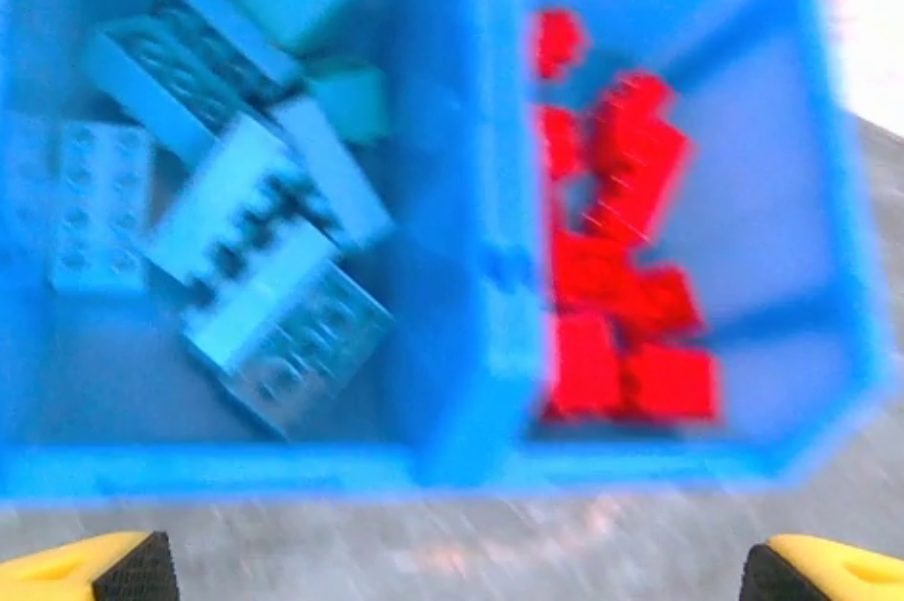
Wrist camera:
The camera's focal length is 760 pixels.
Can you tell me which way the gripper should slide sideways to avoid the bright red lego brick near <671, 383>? Left
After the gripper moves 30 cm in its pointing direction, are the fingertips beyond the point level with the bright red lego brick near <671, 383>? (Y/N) Y
